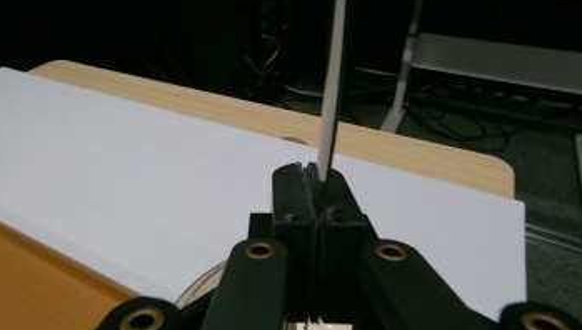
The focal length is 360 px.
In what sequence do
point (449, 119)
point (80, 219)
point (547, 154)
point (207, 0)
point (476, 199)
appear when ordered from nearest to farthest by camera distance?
point (80, 219) < point (476, 199) < point (207, 0) < point (547, 154) < point (449, 119)

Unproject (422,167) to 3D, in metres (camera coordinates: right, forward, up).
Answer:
(0.151, 0.428, -0.003)

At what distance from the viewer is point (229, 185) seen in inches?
14.66

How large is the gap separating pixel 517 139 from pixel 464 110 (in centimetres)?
26.9

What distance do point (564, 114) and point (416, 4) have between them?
96.1 cm

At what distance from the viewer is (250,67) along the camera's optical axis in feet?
5.30

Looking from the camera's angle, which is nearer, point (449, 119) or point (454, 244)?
point (454, 244)

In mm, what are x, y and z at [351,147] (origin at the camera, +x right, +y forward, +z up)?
(74, 458, 22)

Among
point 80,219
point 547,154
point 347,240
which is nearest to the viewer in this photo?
point 347,240

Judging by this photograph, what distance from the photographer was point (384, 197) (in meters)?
0.36

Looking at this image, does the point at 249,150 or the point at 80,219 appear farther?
the point at 249,150

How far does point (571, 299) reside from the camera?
106.1 cm

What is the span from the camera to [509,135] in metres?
1.67

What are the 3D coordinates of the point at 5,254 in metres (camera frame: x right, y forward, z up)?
(-0.248, 0.297, -0.078)

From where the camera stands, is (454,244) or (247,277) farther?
(454,244)

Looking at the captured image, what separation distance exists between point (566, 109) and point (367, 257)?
2.21 meters

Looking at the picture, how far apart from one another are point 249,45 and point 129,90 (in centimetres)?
108.4

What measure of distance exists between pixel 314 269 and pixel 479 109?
2.00 meters

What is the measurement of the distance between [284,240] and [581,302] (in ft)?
4.31

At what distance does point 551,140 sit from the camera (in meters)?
1.64

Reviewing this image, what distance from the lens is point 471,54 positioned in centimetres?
150.7

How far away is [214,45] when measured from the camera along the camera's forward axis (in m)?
1.44

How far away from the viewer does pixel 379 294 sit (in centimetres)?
6.1
